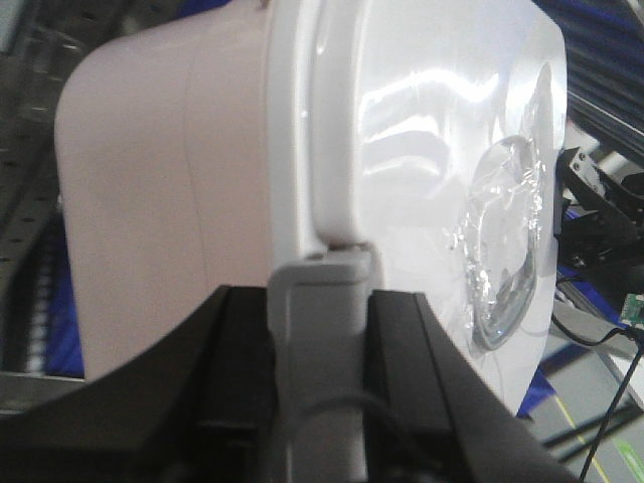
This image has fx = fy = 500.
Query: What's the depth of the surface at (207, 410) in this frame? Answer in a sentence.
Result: The depth of the surface at (207, 410) is 7.4 centimeters.
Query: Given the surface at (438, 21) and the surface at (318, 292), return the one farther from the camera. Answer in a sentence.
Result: In this photo, of the surface at (438, 21) and the surface at (318, 292), the more distant one is the surface at (438, 21).
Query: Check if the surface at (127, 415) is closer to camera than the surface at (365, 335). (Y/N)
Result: Y
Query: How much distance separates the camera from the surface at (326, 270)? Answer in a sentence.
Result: Looking through the camera, the surface at (326, 270) is about 9.7 centimeters away.
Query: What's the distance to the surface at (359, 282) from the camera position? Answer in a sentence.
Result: The surface at (359, 282) sits 9.7 centimeters from the camera.
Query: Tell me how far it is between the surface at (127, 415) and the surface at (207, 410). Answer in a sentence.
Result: The real-world distance between the surface at (127, 415) and the surface at (207, 410) is approximately 1.2 centimeters.
